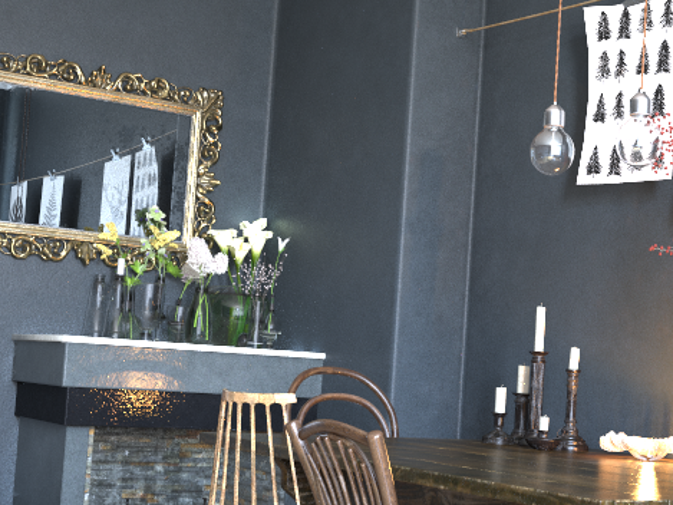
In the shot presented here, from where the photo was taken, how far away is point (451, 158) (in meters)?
4.56

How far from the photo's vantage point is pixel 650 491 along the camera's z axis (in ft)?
7.42

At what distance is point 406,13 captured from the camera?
4.56m

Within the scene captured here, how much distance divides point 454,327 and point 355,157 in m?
0.76

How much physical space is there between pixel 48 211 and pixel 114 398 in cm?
89

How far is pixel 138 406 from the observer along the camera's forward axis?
448 cm

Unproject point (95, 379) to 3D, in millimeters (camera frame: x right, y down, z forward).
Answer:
(-814, 432, 4392)

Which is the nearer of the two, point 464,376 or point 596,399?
point 596,399

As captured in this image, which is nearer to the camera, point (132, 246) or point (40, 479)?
point (40, 479)

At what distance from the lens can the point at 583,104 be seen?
412 cm

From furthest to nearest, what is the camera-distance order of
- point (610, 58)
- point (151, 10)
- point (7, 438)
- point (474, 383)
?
point (151, 10)
point (7, 438)
point (474, 383)
point (610, 58)

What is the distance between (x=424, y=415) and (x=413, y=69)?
1.22 m

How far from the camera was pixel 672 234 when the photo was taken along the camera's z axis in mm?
3693

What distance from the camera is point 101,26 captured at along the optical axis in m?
5.10

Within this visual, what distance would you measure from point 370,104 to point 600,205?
1091mm

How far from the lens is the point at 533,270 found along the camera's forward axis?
14.0 feet

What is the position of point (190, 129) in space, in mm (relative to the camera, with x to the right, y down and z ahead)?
(-589, -496, 5245)

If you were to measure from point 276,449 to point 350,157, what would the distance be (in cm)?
197

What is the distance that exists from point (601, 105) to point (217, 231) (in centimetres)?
187

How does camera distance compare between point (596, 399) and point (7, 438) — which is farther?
point (7, 438)

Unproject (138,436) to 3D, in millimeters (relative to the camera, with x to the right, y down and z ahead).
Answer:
(-772, 723, 5046)

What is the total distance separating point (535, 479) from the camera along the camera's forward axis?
238 cm

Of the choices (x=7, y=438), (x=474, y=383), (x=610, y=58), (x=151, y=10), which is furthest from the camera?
(x=151, y=10)
